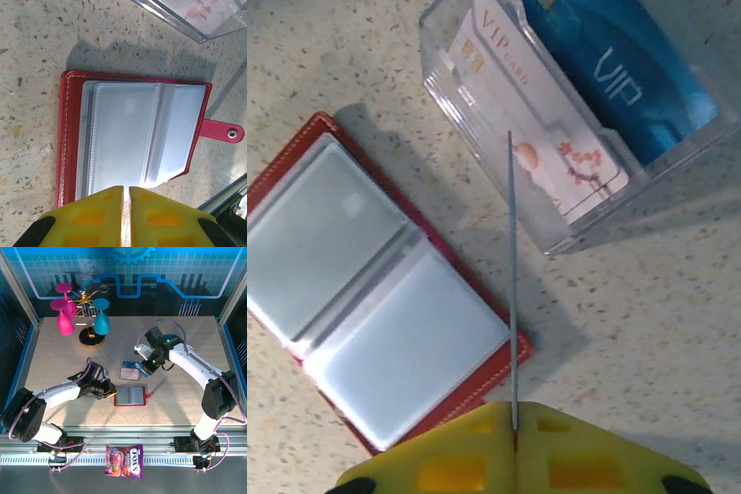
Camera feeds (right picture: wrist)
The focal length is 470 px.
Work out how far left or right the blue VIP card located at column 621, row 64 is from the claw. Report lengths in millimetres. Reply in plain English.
Compared with the fingertips, the blue VIP card located at column 621, row 64 sits off to the side by 37 millimetres to the right.
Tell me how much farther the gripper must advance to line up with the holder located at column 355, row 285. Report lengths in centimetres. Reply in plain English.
In the pointing direction, the distance still to close between the jaws and the holder located at column 355, row 285 is 12.9 centimetres.
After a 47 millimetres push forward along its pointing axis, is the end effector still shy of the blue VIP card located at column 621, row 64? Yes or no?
Yes
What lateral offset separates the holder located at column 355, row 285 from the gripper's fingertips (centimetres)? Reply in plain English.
The left-right offset of the holder located at column 355, row 285 with respect to the end effector is 7.8 centimetres to the left.
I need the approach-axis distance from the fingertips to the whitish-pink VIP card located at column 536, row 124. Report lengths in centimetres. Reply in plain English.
In the pointing direction, the distance still to close between the jaws and the whitish-pink VIP card located at column 536, row 124 is 11.9 centimetres.
